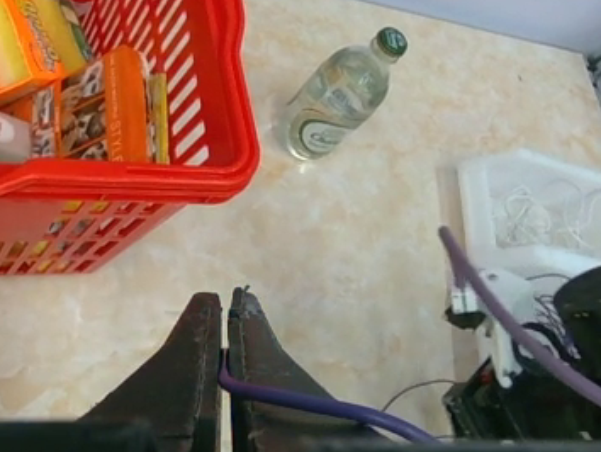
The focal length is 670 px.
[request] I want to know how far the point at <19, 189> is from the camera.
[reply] 286mm
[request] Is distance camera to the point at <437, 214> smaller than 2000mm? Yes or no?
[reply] yes
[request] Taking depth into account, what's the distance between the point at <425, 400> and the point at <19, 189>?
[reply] 467mm
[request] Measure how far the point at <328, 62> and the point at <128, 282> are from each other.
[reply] 264mm
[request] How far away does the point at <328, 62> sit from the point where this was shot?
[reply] 601mm
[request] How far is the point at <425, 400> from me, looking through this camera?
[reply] 642mm
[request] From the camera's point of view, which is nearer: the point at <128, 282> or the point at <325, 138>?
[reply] the point at <128, 282>
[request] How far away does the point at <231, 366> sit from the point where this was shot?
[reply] 100mm
